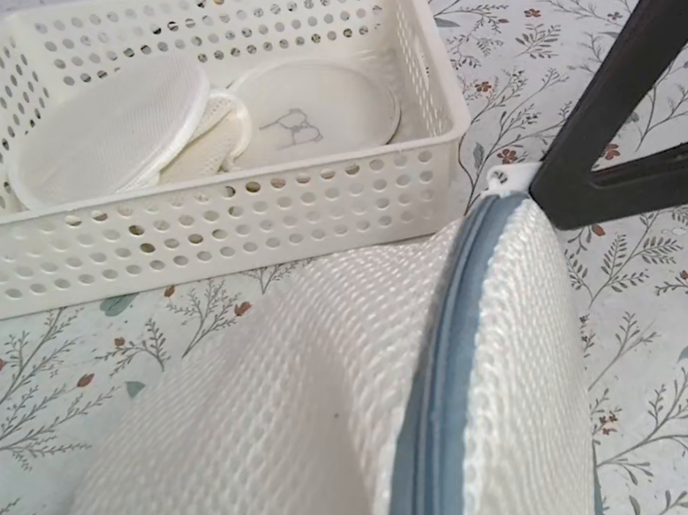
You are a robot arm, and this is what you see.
Prompt: how far apart point 598,120 and the bag located at 275,466
No need to be exact.
Response: Around 11 centimeters

Prompt: Could you estimate how far the bag located at 275,466 is from the camera? No need to be exact.
Response: Around 13 centimeters

Prompt: depth from camera for point 231,30
No need to be exact.
Response: Around 55 centimeters

Prompt: What's the distance to point 253,95 from the camera position? No need to be exact.
Response: Around 53 centimeters

Prompt: Say whether point 297,383 sits closer to the lens than point 149,32 does.
Response: Yep

